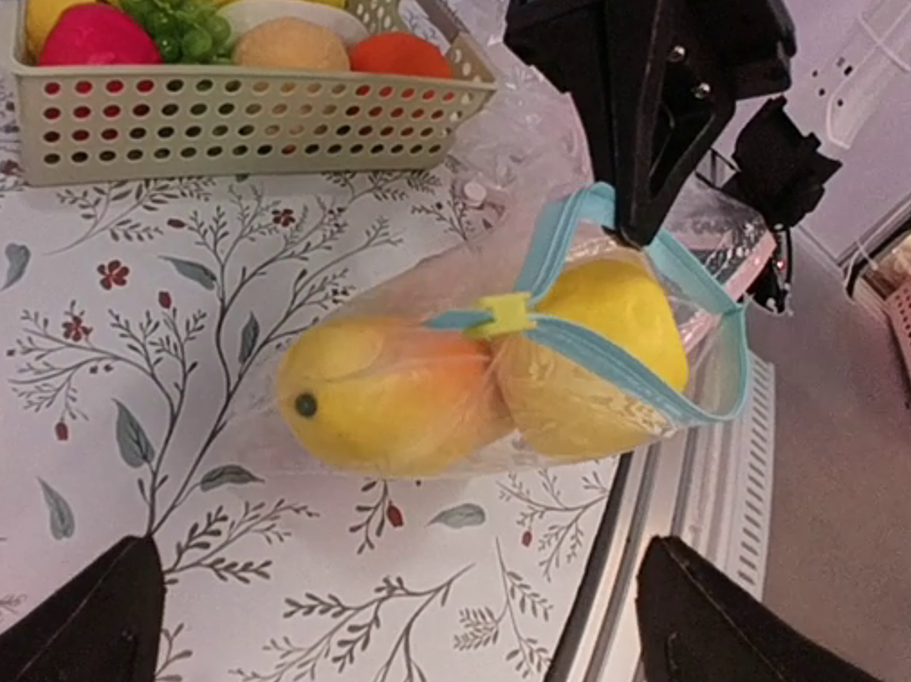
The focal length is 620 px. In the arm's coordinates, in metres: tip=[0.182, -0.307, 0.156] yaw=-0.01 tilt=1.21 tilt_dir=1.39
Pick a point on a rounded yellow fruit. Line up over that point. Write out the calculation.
Rounded yellow fruit: pixel (386, 397)
Going straight down, the gripper lands at: (241, 645)
Offset right in the picture ~ 0.018 m
Offset up in the picture ~ 0.064 m
Picture right, in the arm's axes = (cos(yaw), sin(yaw)) = (cos(-0.01), sin(-0.01)) = (1.000, -0.010)
Picture up, in the arm's axes = (-sin(yaw), cos(yaw)) = (0.010, 1.000)
Move = offset right * picture right + offset up * picture up = 0.018 * (1.000, -0.010) + 0.064 * (0.010, 1.000) = (0.019, 0.064) m
New position = tip + move = (0.182, -0.307) + (0.019, 0.064) = (0.201, -0.243) m
Distance to move = sqrt(0.019**2 + 0.064**2) = 0.067 m
Lined up already (within 0.02 m)? 0.067 >= 0.02, so no
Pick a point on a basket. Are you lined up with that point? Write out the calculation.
Basket: pixel (112, 119)
Going straight down, the gripper lands at: (241, 645)
Offset right in the picture ~ -0.106 m
Offset up in the picture ~ 0.210 m
Picture right, in the arm's axes = (cos(yaw), sin(yaw)) = (cos(-0.01), sin(-0.01)) = (1.000, -0.010)
Picture up, in the arm's axes = (-sin(yaw), cos(yaw)) = (0.010, 1.000)
Move = offset right * picture right + offset up * picture up = -0.106 * (1.000, -0.010) + 0.210 * (0.010, 1.000) = (-0.104, 0.211) m
New position = tip + move = (0.182, -0.307) + (-0.104, 0.211) = (0.078, -0.096) m
Distance to move = sqrt((-0.104)**2 + 0.211**2) = 0.235 m
Lined up (within 0.02 m)? 0.235 >= 0.02, so no
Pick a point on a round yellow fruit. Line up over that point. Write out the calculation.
Round yellow fruit: pixel (289, 42)
Going straight down, the gripper lands at: (241, 645)
Offset right in the picture ~ -0.033 m, after correcting for the viewing angle (in raw pixels, the point is right of the landing spot)
Offset up in the picture ~ 0.288 m
Picture right, in the arm's axes = (cos(yaw), sin(yaw)) = (cos(-0.01), sin(-0.01)) = (1.000, -0.010)
Picture up, in the arm's axes = (-sin(yaw), cos(yaw)) = (0.010, 1.000)
Move = offset right * picture right + offset up * picture up = -0.033 * (1.000, -0.010) + 0.288 * (0.010, 1.000) = (-0.030, 0.288) m
New position = tip + move = (0.182, -0.307) + (-0.030, 0.288) = (0.152, -0.019) m
Distance to move = sqrt((-0.030)**2 + 0.288**2) = 0.290 m
Lined up already (within 0.02 m)? 0.290 >= 0.02, so no
